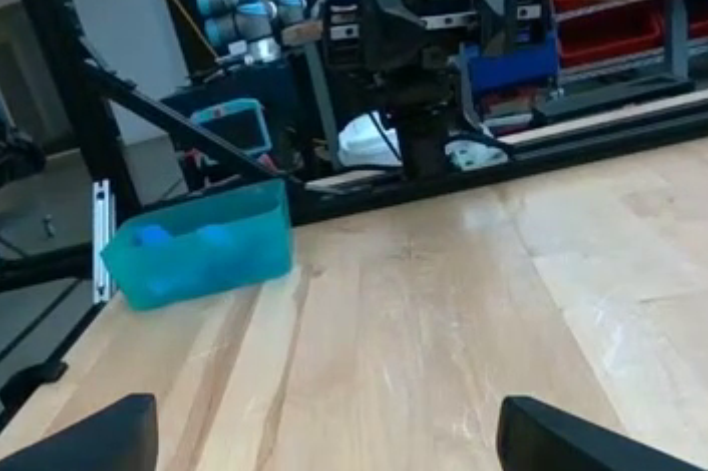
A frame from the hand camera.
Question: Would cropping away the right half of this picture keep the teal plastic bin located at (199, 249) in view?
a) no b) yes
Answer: b

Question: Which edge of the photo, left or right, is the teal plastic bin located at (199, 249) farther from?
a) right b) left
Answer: a

